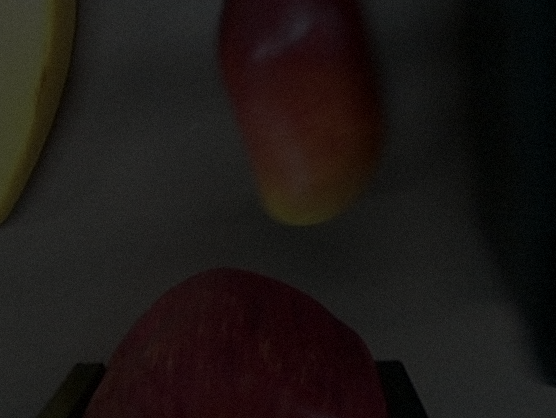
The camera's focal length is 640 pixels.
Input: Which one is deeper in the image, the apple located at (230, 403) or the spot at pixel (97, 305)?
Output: The spot at pixel (97, 305)
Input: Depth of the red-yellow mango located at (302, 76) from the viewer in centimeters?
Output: 23.6 centimeters
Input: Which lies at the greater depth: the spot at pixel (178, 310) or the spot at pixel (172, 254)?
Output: The spot at pixel (172, 254)
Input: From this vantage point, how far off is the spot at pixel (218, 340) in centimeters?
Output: 13.3 centimeters
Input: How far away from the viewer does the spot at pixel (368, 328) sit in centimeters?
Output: 34.5 centimeters
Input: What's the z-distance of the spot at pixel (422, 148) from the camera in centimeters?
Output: 30.5 centimeters
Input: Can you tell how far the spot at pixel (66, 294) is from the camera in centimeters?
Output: 33.7 centimeters
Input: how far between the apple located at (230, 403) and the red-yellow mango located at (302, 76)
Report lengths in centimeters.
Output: 14.3 centimeters
